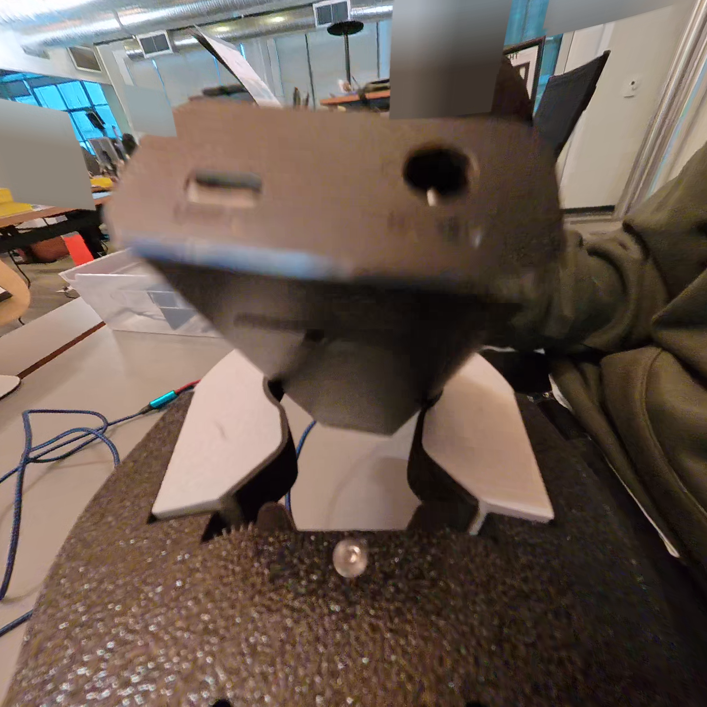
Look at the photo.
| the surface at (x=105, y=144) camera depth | 3876 mm. |
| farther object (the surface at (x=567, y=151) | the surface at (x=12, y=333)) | The surface at (x=567, y=151). |
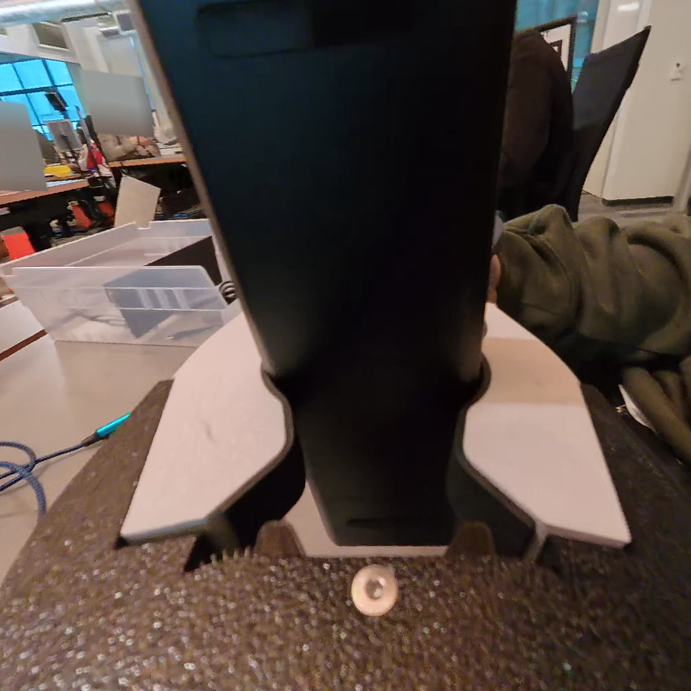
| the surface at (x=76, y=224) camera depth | 5077 mm. |
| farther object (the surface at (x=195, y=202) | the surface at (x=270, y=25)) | The surface at (x=195, y=202). |
